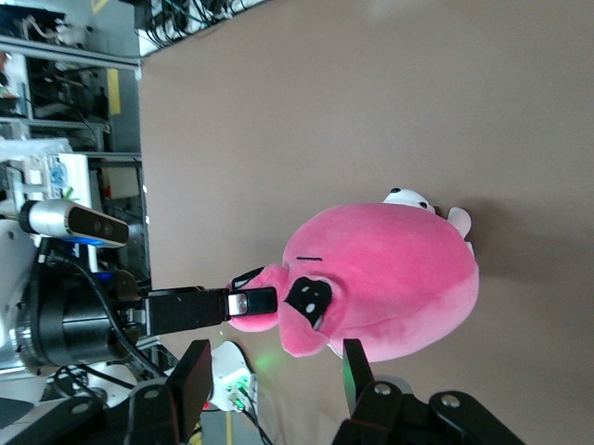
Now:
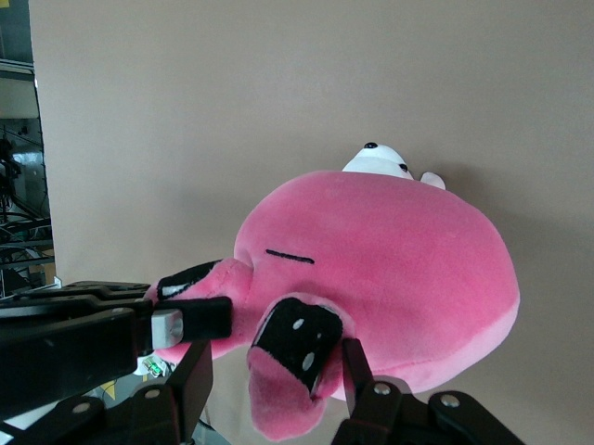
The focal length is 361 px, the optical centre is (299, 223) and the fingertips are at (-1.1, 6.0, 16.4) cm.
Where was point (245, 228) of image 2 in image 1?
[287, 248]
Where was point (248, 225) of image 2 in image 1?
[288, 246]
